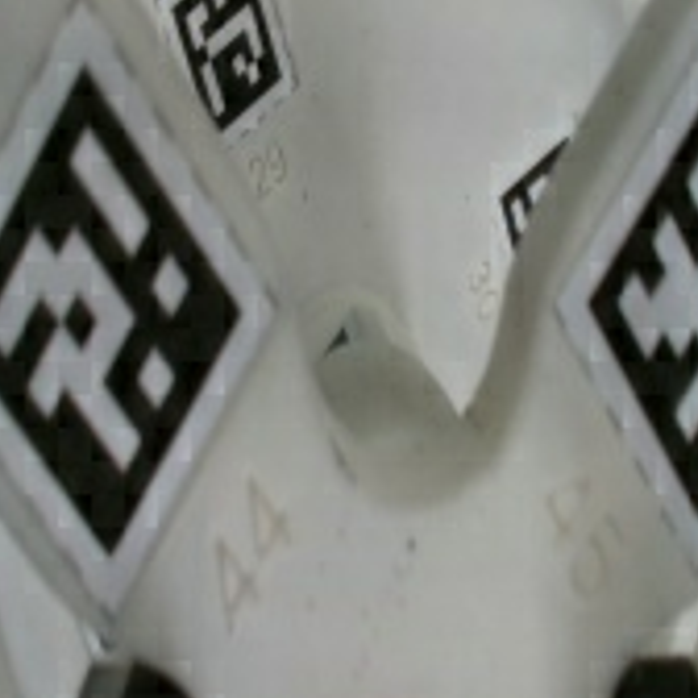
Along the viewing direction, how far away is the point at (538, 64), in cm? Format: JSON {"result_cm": 13.8}
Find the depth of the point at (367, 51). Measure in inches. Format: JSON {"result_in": 5.4}
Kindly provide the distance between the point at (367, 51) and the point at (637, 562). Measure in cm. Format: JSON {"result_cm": 9.5}
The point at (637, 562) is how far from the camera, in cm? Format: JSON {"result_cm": 5.5}
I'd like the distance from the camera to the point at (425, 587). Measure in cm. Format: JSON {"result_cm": 5.4}
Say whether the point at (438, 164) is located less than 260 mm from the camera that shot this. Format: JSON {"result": true}
